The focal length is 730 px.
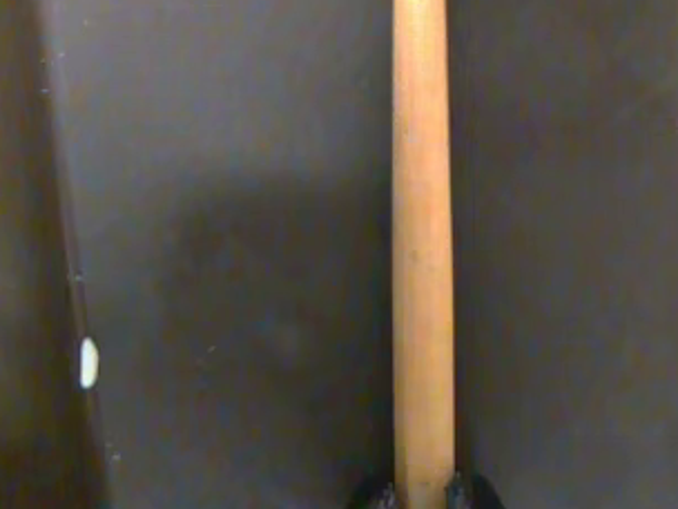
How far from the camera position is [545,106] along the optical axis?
92 mm

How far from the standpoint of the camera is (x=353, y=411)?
0.096 metres

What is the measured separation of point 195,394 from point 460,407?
0.035 metres

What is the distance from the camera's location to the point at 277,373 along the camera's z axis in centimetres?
9.7

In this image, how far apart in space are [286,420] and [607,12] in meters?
0.068

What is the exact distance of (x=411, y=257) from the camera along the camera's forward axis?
0.301 ft

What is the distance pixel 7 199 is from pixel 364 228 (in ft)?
0.155

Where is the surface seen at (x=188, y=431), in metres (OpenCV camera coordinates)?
(-0.020, 0.024, 0.099)

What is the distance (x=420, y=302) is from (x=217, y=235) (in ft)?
0.092

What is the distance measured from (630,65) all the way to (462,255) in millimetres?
33

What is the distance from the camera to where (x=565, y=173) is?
0.092 metres

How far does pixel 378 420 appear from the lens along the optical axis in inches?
3.77

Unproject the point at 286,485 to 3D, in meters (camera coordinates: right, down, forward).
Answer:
(-0.007, 0.031, 0.098)

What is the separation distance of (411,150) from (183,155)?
1.17 inches

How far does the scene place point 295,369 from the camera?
0.318 feet

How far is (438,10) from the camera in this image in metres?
0.091

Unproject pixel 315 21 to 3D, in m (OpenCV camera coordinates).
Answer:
(-0.003, -0.030, 0.095)

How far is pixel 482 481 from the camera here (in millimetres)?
90
